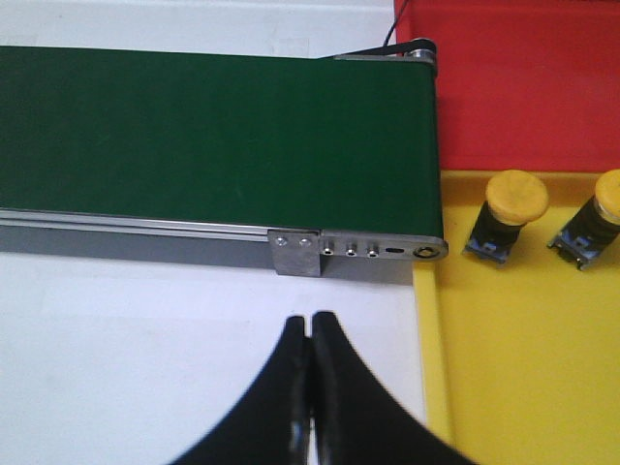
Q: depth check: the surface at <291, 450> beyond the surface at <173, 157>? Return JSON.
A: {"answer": false}
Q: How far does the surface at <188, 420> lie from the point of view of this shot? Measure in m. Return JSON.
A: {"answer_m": 0.314}
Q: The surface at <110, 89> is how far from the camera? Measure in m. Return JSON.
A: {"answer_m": 0.359}
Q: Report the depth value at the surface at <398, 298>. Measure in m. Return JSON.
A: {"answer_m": 0.350}
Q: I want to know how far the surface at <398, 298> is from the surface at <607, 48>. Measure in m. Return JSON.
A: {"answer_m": 0.334}
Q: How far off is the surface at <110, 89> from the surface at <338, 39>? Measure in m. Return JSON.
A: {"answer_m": 0.232}
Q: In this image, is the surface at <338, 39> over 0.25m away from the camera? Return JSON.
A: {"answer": true}
